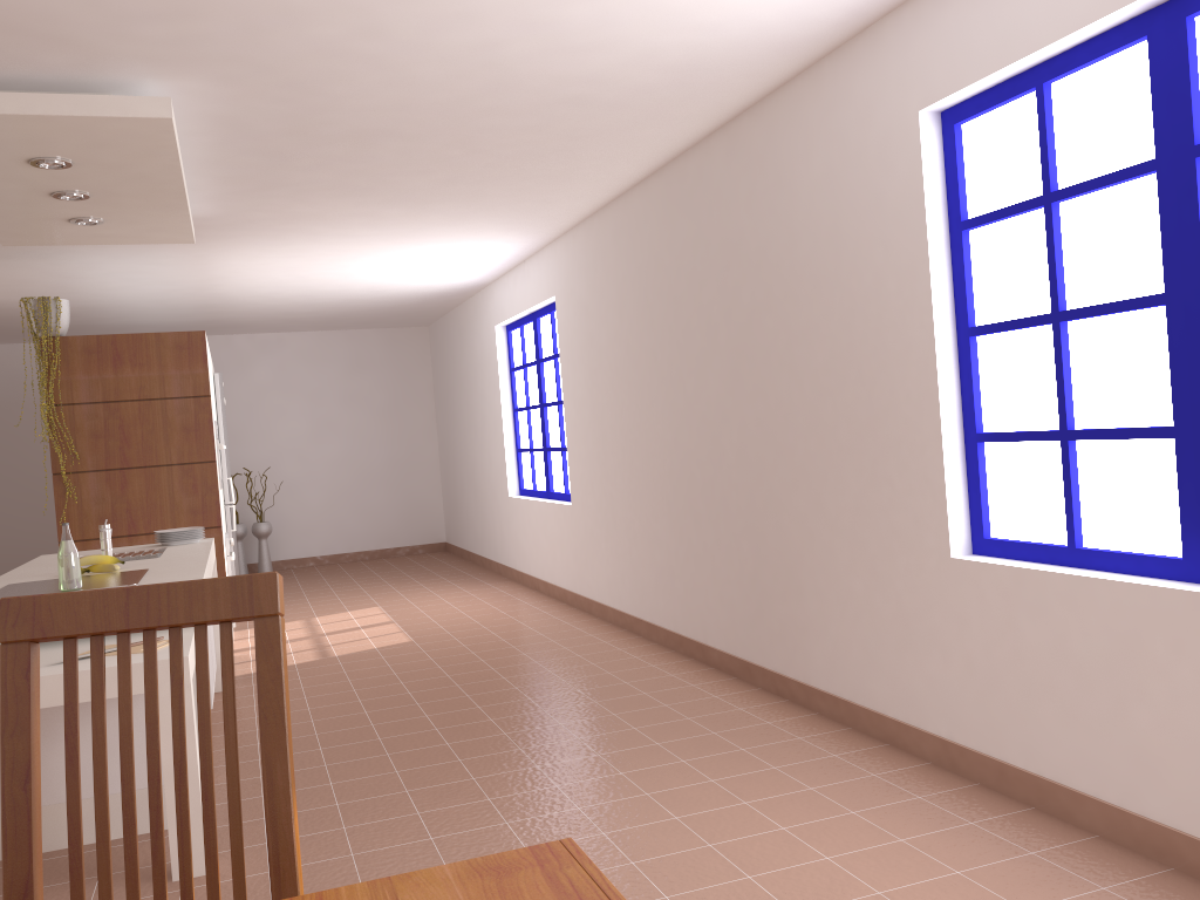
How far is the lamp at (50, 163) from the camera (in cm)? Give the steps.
Endpoints: (28, 164), (72, 162)
Physical size: about 16.0 cm
Size in pixels = sqrt((72 - 28)^2 + (164 - 162)^2) = 44 px
Focal length: about 1040 px
Distance from the camera = focal length * physical size / size in pixels = 1040 * 16.0 / 44 = 378.2 cm
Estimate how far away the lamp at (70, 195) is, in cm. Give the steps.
Endpoints: (51, 196), (90, 194)
Physical size: about 16.1 cm
Size in pixels = sqrt((90 - 51)^2 + (196 - 194)^2) = 39 px
Distance from the camera = focal length * physical size / size in pixels = 1040 * 16.1 / 39 = 429.3 cm
